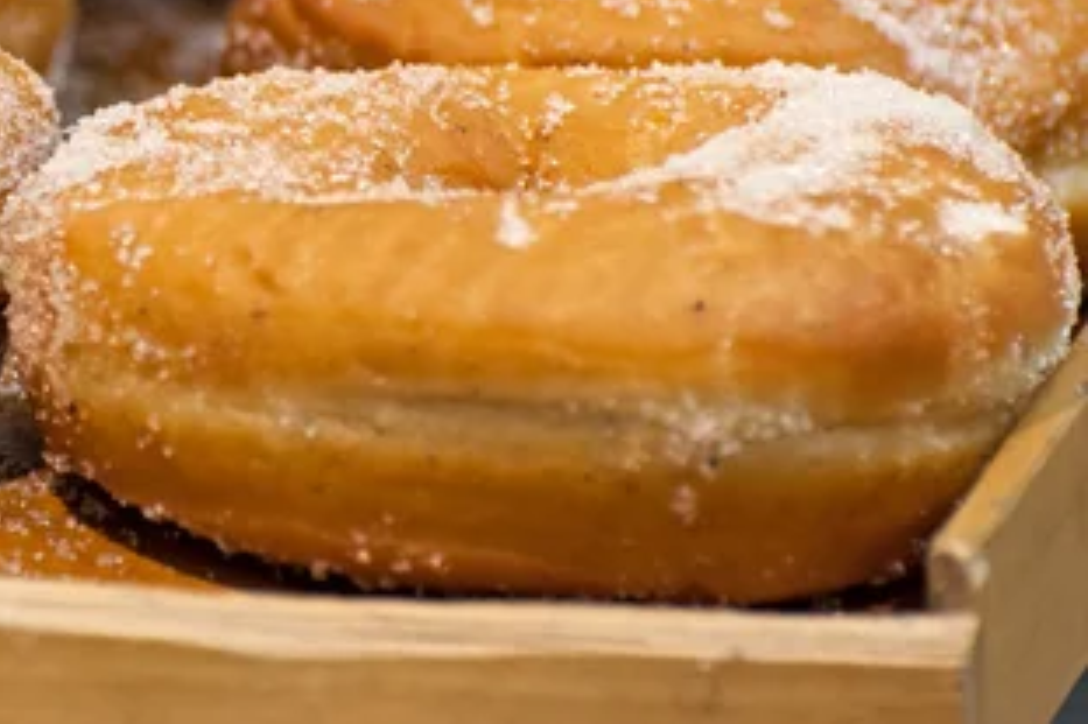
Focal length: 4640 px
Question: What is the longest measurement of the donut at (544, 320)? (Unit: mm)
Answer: 93 mm

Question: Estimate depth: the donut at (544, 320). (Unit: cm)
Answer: 40.2 cm

